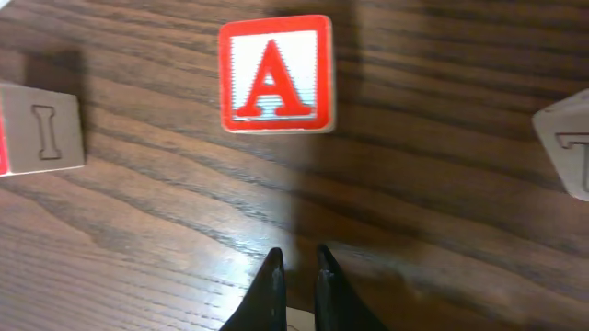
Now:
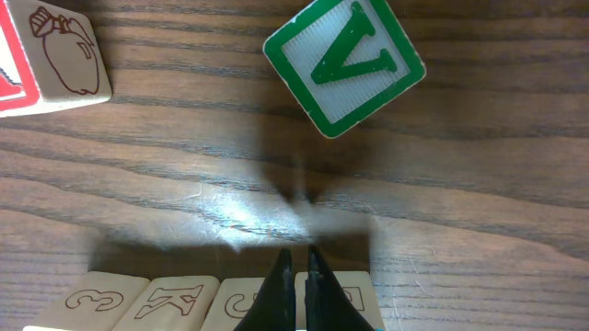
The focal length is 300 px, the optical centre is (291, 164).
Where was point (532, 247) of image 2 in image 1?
out of view
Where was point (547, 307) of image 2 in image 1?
out of view
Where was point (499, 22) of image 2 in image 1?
out of view
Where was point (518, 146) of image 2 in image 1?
out of view
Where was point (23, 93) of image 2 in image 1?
[312, 115]
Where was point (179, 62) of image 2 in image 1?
[417, 107]
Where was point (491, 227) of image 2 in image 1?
out of view
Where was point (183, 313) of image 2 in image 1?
out of view
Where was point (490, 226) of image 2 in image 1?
out of view
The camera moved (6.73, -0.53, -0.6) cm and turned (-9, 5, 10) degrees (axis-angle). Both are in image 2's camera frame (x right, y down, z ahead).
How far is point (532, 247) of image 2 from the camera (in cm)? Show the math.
In image 1: out of view, so can't triangulate
Depth: about 11.2 cm
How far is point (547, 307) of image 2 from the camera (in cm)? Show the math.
In image 1: out of view, so can't triangulate
Depth: about 11.7 cm
